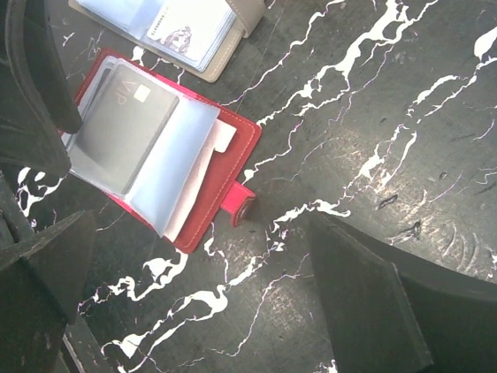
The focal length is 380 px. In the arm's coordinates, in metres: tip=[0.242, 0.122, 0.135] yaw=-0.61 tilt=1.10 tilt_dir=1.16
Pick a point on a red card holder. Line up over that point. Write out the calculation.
Red card holder: at (224, 193)
Where the gripper would land: (255, 226)
Offset right in the image ≈ -0.022 m
Offset up in the image ≈ 0.024 m
Image right, in the arm's axes = (cos(yaw), sin(yaw)) = (cos(-0.61), sin(-0.61)) = (0.820, -0.573)
Image up, in the arm's axes = (-sin(yaw), cos(yaw)) = (0.573, 0.820)
Move = offset right · image right + offset up · image up = -0.022 · (0.820, -0.573) + 0.024 · (0.573, 0.820) = (-0.004, 0.032) m
Goal = tip + move = (0.242, 0.122) + (-0.004, 0.032) = (0.238, 0.154) m
Distance to move = √((-0.004)² + 0.032²) = 0.032 m
Already lined up (within 0.02 m)? 0.032 ≥ 0.02, so no
